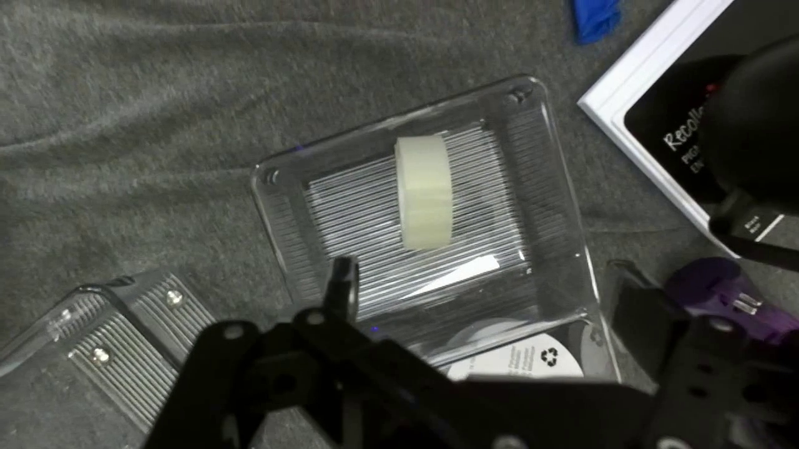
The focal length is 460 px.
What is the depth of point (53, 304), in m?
0.251
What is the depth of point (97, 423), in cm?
26.1
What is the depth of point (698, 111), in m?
0.234
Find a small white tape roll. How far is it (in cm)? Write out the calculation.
Position in the image: (420, 151)
Edges: (420, 136), (429, 248)
Apparent size = sqrt((429 - 420)**2 + (248 - 136)**2) = 112 px
Actual size ~ 5.3 cm
Depth = focal length * actual size / apparent size = 460 * 5.3 / 112 = 21.8 cm
